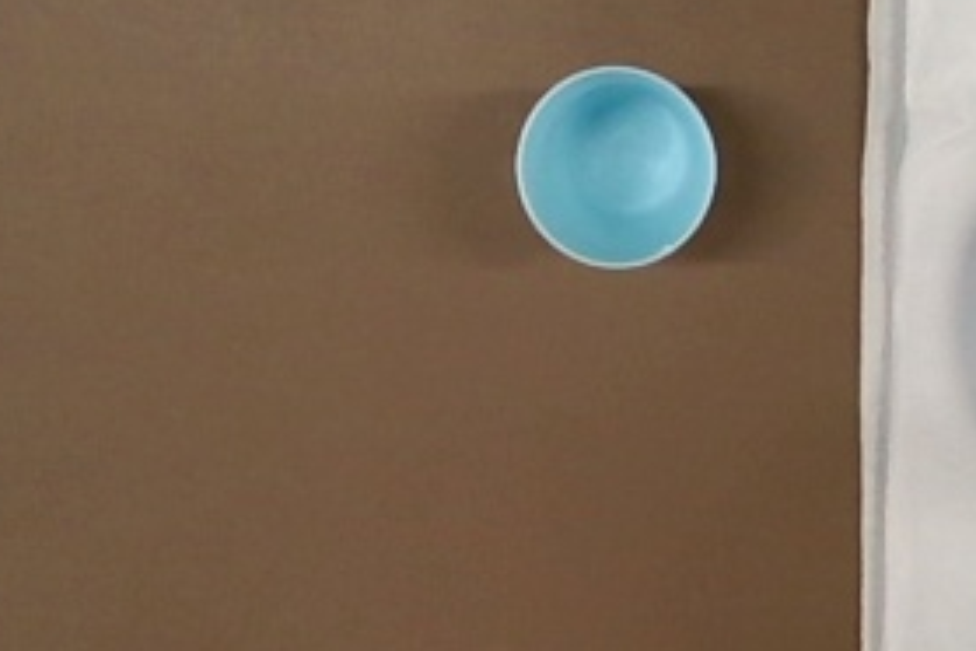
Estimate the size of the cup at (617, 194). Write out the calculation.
True span ≈ 8.3 cm
Endpoints: (617, 68), (617, 271)
Apparent span = 271 - 68 = 203 px
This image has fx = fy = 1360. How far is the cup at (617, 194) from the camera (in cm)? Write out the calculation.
Distance from the camera = focal length * true span / apparent span = 1360 * 8.3 / 203 = 55.6 cm
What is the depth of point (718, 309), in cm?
60.9
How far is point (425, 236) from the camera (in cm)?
60.5
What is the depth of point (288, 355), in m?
0.615
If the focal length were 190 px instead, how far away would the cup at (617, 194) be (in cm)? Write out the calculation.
Distance from the camera = focal length * true span / apparent span = 190 * 8.3 / 203 = 7.8 cm
